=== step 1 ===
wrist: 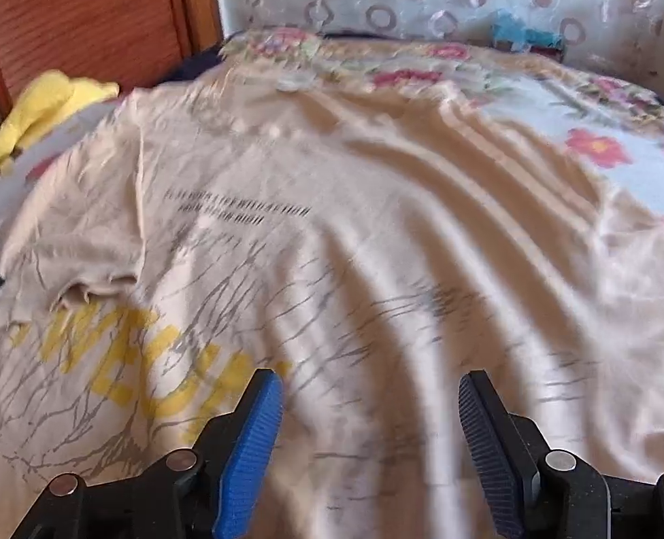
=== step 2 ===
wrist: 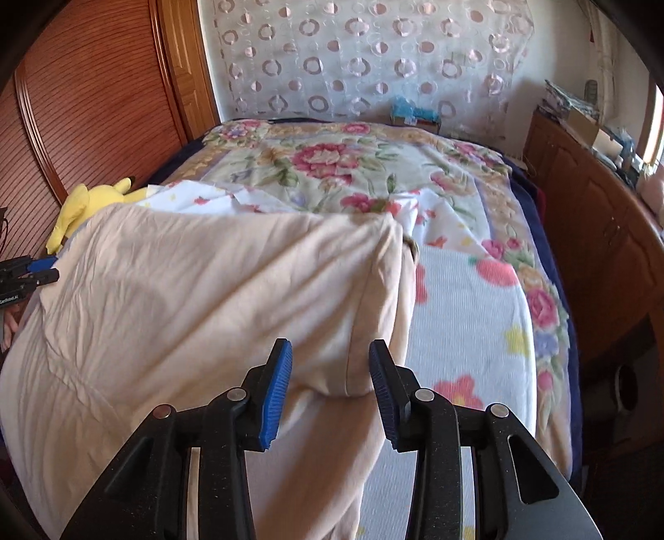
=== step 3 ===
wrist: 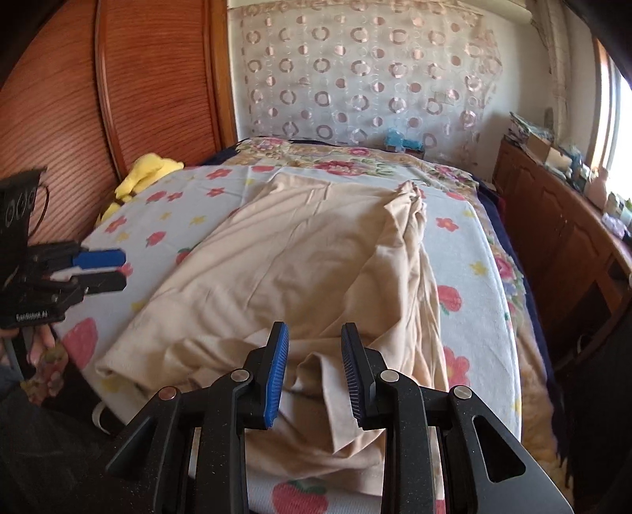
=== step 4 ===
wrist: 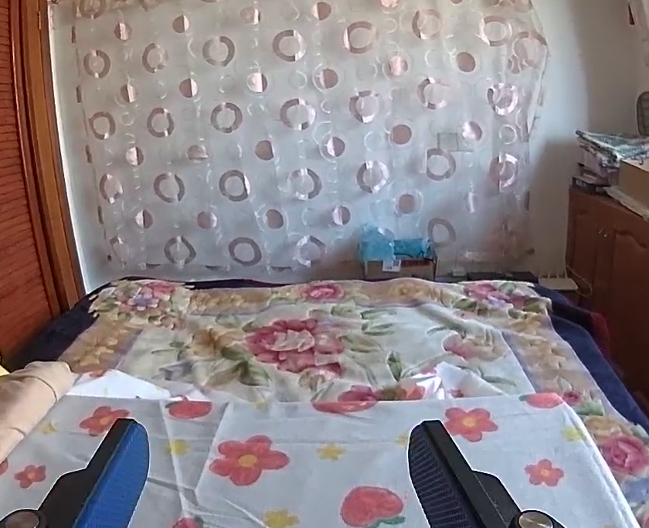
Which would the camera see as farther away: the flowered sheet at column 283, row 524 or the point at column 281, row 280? The point at column 281, row 280 is more distant.
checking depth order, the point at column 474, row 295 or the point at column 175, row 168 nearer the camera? The point at column 474, row 295, it seems.
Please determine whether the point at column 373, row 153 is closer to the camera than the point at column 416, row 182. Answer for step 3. No.
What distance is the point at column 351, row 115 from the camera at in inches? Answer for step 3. Close to 69.8 inches.
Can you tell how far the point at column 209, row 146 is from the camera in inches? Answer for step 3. Depth: 48.6 inches.
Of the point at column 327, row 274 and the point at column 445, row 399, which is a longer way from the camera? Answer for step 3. The point at column 327, row 274 lies farther out.
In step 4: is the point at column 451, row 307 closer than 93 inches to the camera Yes.
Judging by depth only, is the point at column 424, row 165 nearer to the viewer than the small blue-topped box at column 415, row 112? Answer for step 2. Yes.
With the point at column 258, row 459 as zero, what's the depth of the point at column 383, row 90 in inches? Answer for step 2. Just about 48.4 inches.
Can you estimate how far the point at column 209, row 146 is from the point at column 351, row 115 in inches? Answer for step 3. Just about 48.6 inches.
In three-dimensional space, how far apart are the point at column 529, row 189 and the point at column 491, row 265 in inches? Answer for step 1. The distance is about 2.5 inches.
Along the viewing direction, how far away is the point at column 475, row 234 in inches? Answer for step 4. Its depth is about 85.9 inches.
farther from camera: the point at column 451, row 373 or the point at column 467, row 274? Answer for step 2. I think the point at column 467, row 274.
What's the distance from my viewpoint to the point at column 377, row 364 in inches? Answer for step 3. It's roughly 3.3 inches from the lens.
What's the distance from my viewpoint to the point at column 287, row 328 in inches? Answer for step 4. Approximately 52.2 inches.
